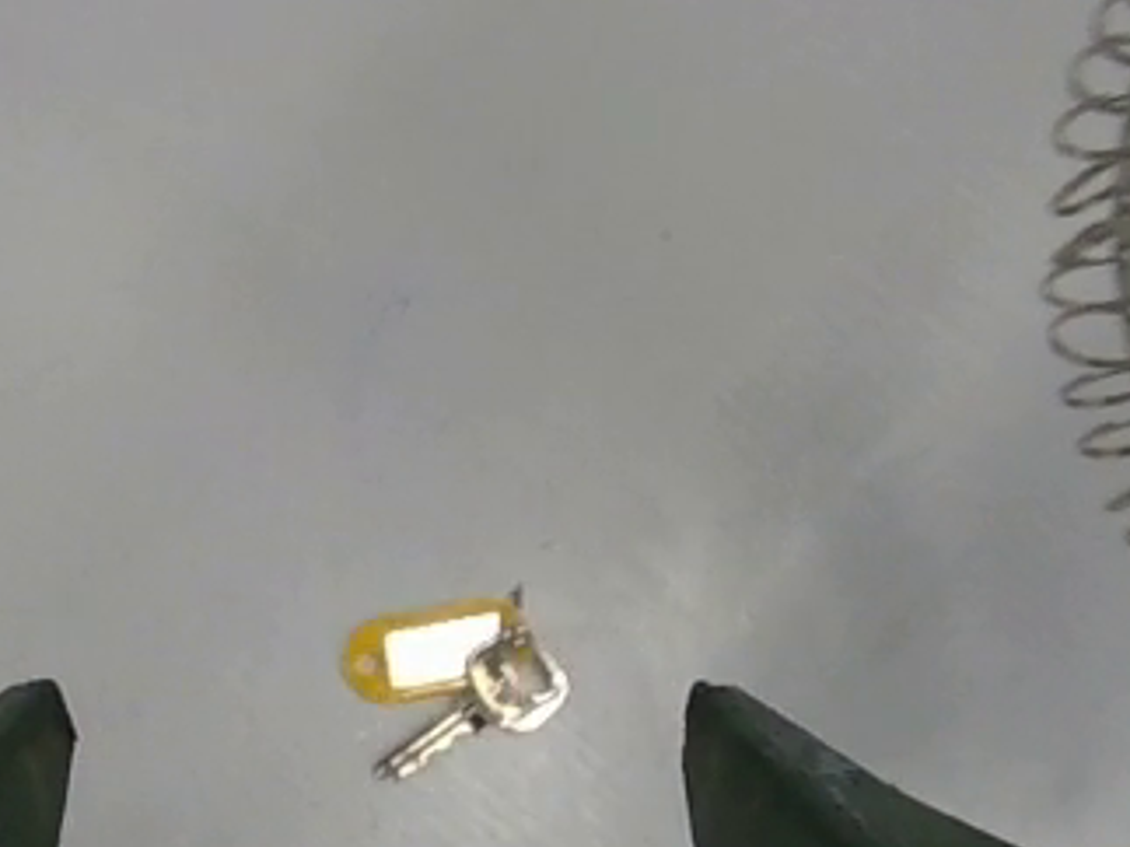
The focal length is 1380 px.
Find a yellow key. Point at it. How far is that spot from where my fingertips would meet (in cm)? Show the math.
Where the fingertips would meet: pixel (369, 716), depth ≈ 14.9 cm
Yellow key: pixel (404, 659), depth ≈ 35.7 cm
Ahead = object depth − fingertip depth = 35.7 − 14.9 = 20.8 cm
Right of the fingertips ≈ 0.7 cm
Down from the fingertips ≈ 0.9 cm
Straight-line distance = √(ahead² + right² + down²) = √(20.8² + 0.7² + 0.9²) = 20.8 cm
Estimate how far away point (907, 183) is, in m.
0.399
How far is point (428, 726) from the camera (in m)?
0.353
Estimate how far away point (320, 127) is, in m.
0.397
